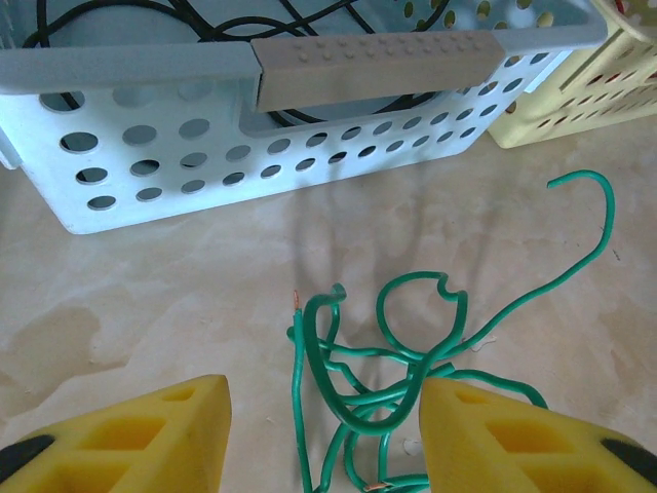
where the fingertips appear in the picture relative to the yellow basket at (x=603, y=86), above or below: below
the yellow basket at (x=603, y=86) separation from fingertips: 21.0cm
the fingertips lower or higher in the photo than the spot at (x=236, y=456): higher
